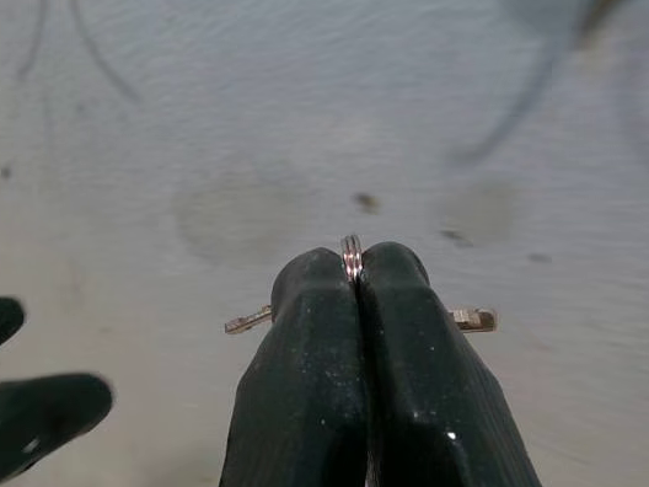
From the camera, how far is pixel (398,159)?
176 mm

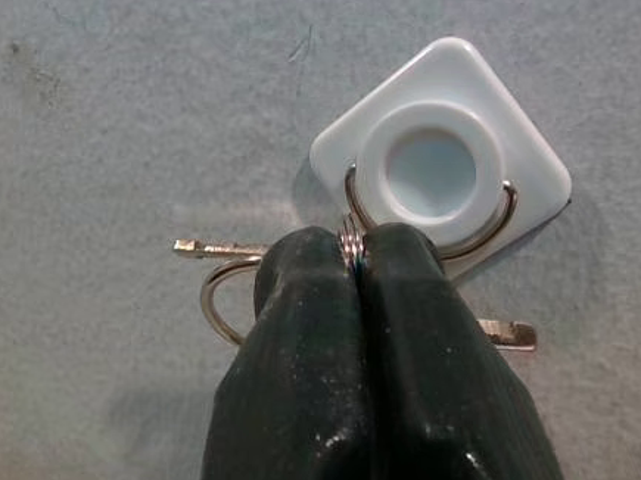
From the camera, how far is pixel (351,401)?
60 mm

